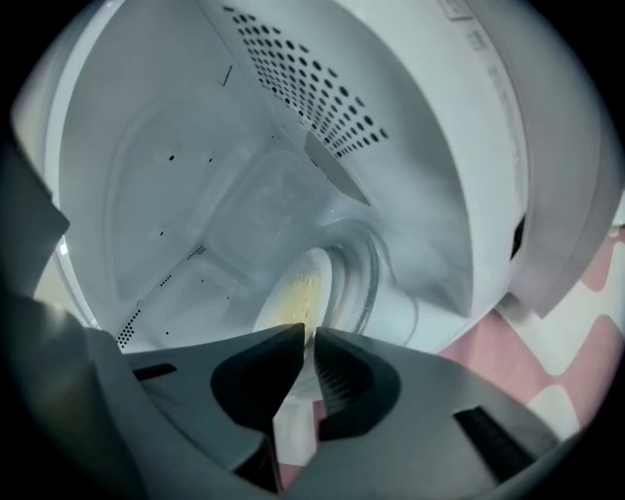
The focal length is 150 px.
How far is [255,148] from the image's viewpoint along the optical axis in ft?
0.627

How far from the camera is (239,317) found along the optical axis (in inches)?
10.06

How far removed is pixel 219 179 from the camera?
18.3cm

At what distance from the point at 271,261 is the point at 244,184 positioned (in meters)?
0.166

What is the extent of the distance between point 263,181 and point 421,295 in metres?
0.267

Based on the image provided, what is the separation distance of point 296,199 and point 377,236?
171mm

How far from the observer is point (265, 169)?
0.229m

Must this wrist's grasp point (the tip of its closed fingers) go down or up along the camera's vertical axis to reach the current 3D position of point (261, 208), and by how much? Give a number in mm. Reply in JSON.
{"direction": "up", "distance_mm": 128}

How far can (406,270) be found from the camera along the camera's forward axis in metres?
0.094

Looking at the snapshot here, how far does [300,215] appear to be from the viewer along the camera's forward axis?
0.902 ft

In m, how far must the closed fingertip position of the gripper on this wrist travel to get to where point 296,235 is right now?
0.204

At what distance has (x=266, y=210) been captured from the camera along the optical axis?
265 millimetres

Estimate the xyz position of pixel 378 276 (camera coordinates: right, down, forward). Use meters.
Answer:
(0.052, 0.023, 0.110)

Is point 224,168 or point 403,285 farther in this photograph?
point 224,168

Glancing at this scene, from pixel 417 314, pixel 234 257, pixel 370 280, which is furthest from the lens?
pixel 234 257

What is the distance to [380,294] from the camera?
0.101m

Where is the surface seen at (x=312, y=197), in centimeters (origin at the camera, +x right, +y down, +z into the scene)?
(-0.1, -9.3, 26.0)

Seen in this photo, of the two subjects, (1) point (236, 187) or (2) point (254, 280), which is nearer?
(1) point (236, 187)

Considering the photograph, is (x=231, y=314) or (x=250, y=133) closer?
(x=250, y=133)

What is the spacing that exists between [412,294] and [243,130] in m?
0.229

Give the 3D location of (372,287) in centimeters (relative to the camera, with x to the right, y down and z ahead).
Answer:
(4.7, 3.1, 10.9)

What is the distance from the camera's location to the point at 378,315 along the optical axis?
3.65 inches

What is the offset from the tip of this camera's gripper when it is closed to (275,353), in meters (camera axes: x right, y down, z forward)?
(-0.013, 0.005, -0.036)

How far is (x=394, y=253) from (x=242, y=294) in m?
0.304

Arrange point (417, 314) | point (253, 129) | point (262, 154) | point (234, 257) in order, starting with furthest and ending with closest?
point (234, 257)
point (262, 154)
point (253, 129)
point (417, 314)

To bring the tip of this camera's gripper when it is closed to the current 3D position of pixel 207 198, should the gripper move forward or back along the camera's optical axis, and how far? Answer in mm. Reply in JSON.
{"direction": "forward", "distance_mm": 87}

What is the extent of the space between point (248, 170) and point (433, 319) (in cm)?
29.5
